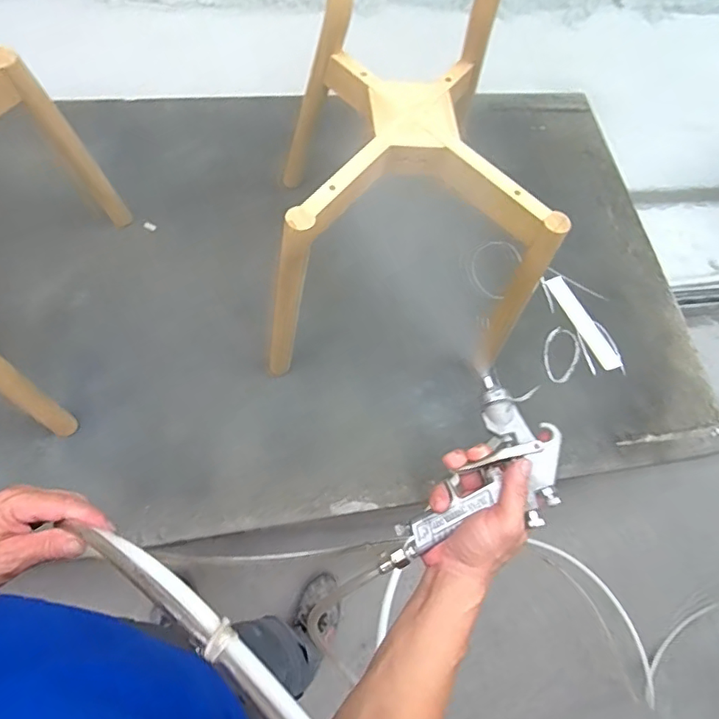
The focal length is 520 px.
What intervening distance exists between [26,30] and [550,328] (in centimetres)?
213.1

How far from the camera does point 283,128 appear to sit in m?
1.216

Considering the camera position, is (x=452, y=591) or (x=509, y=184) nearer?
(x=452, y=591)

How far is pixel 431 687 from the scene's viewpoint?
39.9cm

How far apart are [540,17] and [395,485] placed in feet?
6.774

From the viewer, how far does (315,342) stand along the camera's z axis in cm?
103.2

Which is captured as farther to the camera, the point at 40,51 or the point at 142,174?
the point at 40,51

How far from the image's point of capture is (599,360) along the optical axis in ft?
3.702

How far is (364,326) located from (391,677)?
698 millimetres

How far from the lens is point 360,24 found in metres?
2.184

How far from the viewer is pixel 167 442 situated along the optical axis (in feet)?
3.206

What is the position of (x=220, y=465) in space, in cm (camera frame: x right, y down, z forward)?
(-25.5, 19.5, 96.3)

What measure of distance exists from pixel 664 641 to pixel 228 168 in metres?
1.515

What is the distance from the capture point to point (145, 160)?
1.190 meters

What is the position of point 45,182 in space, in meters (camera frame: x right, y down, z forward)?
(-0.688, -0.387, 1.146)

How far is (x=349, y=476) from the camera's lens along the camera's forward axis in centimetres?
98.9

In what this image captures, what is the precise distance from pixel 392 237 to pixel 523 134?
2.116 feet

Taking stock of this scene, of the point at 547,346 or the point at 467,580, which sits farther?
the point at 547,346

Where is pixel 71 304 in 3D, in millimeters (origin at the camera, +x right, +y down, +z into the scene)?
(-567, -108, 1032)

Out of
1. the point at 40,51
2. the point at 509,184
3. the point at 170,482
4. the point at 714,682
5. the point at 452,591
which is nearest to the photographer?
the point at 452,591

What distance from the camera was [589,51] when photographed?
2.111 metres

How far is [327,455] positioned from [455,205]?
1.704 ft

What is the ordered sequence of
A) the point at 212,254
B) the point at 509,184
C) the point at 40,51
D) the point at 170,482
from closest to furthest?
1. the point at 509,184
2. the point at 170,482
3. the point at 212,254
4. the point at 40,51
